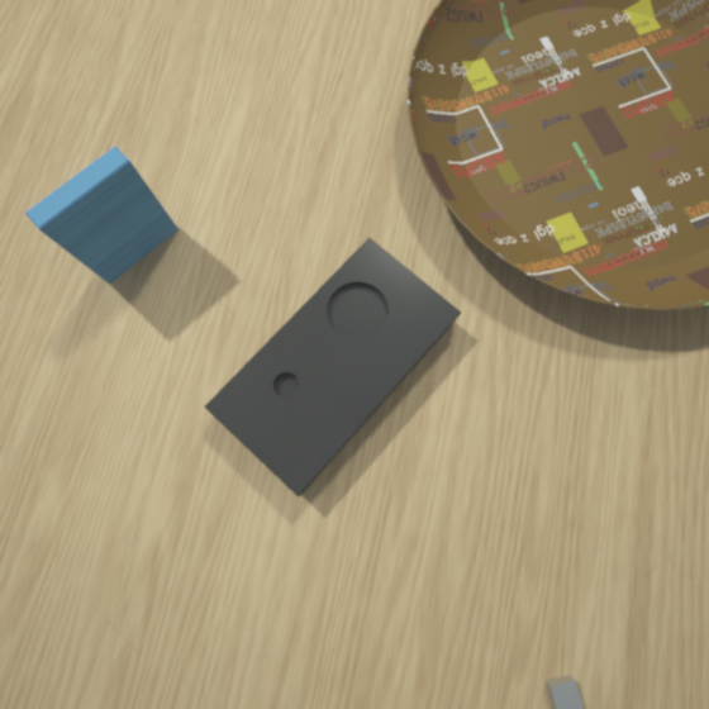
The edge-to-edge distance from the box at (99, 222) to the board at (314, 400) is 0.09 metres.
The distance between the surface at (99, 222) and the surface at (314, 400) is 0.14 metres.
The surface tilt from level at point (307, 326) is 0°.
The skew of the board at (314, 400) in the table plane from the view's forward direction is 41°.
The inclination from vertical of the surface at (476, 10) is 56°.
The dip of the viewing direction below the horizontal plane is 76°.
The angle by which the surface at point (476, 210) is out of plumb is 58°.
